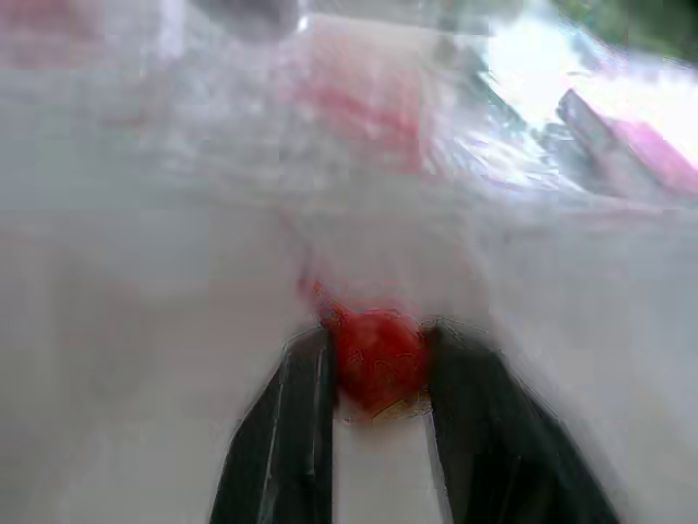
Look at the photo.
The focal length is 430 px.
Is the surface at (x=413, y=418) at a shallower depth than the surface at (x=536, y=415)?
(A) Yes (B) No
B
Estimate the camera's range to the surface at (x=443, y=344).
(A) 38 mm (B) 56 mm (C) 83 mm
C
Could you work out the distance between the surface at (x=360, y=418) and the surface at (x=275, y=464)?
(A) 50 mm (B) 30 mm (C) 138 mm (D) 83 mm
B
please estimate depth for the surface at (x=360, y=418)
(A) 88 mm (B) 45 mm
A
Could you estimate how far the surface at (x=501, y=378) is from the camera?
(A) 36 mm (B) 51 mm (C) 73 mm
C
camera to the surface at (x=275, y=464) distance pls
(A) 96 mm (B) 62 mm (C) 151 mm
B
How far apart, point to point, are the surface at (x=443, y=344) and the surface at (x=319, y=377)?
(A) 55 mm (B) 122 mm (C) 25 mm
C
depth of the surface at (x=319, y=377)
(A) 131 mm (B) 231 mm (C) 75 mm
C
